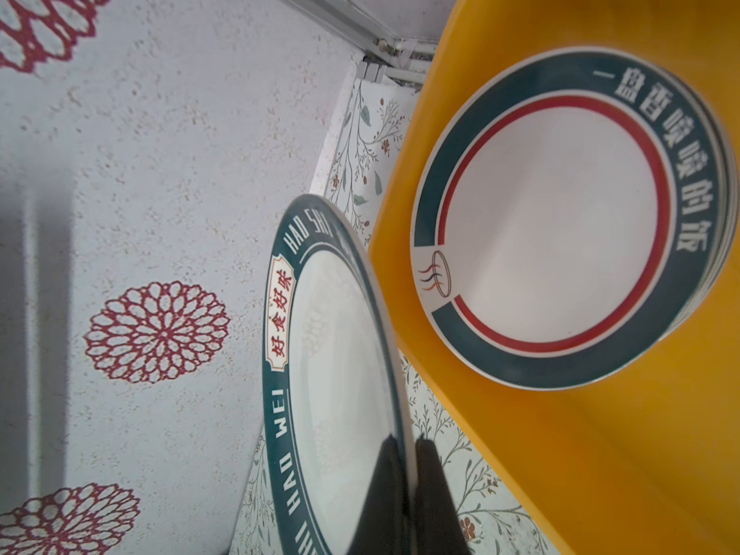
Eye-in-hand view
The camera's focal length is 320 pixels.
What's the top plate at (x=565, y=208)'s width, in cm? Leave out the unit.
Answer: 16.8
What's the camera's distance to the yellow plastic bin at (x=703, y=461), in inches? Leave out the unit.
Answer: 6.5
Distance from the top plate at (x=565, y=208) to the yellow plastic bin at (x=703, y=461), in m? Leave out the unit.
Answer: 0.142
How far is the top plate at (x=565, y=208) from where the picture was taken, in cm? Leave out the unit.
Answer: 19.0
